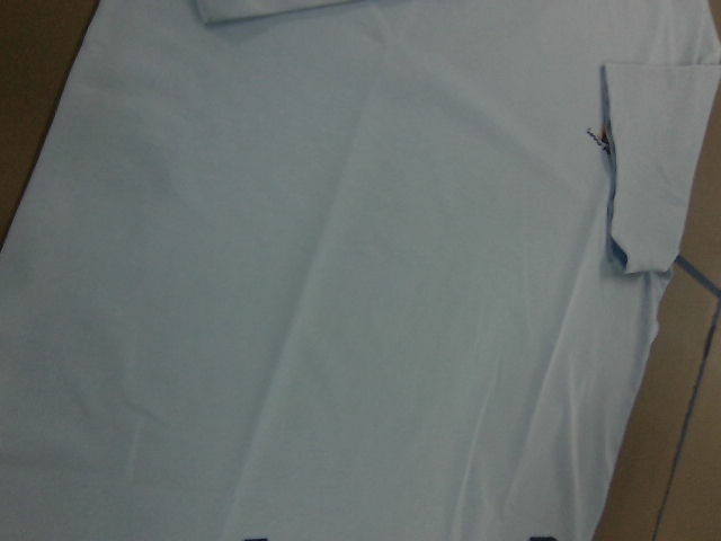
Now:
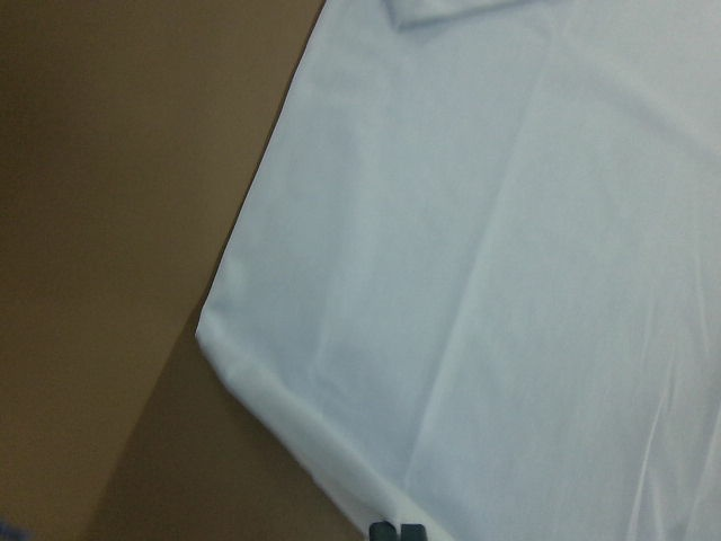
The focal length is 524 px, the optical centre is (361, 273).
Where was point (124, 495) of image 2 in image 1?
out of view
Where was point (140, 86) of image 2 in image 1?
out of view
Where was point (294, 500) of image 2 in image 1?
out of view
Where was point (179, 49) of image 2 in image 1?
out of view
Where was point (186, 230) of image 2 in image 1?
out of view
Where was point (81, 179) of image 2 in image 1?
out of view
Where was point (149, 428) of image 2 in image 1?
out of view
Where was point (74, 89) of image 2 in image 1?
out of view
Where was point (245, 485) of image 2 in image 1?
out of view
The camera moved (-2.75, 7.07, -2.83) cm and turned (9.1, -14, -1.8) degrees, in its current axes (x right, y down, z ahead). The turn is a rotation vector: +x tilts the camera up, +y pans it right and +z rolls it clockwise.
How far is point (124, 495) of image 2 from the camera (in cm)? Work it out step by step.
Same point in image 1: out of view, so can't triangulate
Estimated depth: about 25.2 cm
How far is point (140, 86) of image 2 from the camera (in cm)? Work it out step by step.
Same point in image 1: out of view, so can't triangulate
Estimated depth: about 26.2 cm
